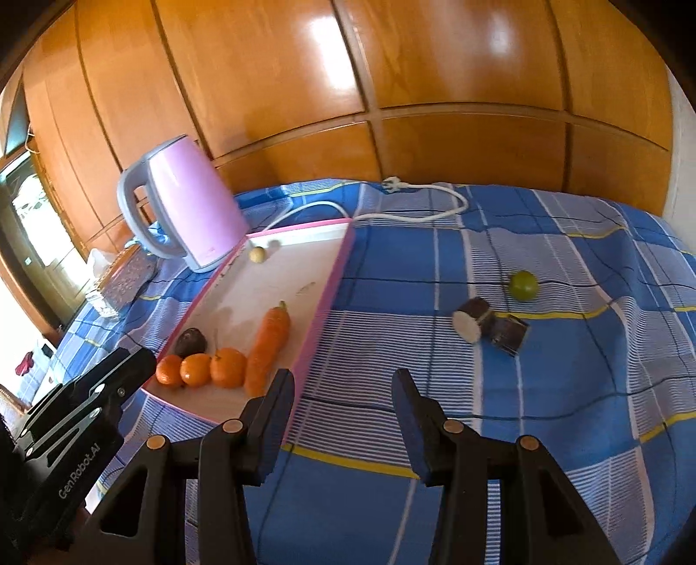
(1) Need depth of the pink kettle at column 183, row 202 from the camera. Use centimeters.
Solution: 35 centimeters.
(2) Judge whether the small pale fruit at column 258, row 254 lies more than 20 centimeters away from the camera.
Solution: yep
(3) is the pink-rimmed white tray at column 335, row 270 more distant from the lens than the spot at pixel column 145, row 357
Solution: yep
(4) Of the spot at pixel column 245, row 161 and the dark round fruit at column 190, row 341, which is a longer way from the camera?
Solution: The more distant is the spot at pixel column 245, row 161.
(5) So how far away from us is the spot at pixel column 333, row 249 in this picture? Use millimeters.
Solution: It's 361 millimeters away.
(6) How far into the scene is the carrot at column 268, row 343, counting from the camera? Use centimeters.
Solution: Close to 24 centimeters.
